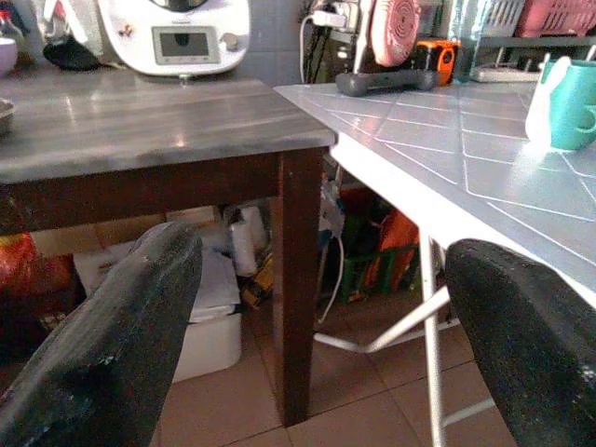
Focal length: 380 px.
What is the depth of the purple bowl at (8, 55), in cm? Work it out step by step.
Actual span ≈ 6.5 cm
Edge pixels: (8, 38), (8, 72)
Span in pixels = 72 − 38 = 34 px
Depth = focal length × actual span / span in pixels = 380 × 6.5 / 34 = 72.6 cm
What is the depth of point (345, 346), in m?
0.986
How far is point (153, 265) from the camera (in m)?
0.074
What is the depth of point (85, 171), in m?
0.407
